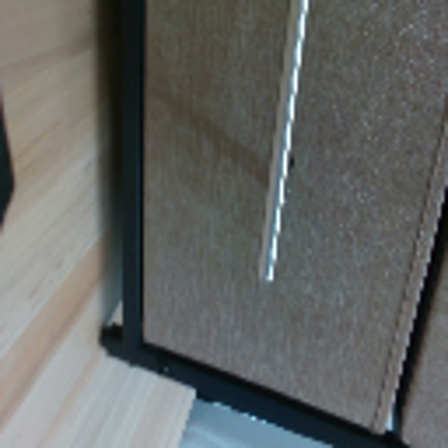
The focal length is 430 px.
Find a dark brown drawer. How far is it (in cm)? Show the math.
Pixel: (211, 194)
Opposite edges: (145, 215), (418, 215)
Apparent span = 418 - 145 = 273 px
Real span ≈ 18.5 cm
Depth = focal length × real span / apparent span = 430 × 18.5 / 273 = 29.1 cm
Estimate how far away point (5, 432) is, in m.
0.257
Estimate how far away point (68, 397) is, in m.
0.325
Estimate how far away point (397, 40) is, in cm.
24.8
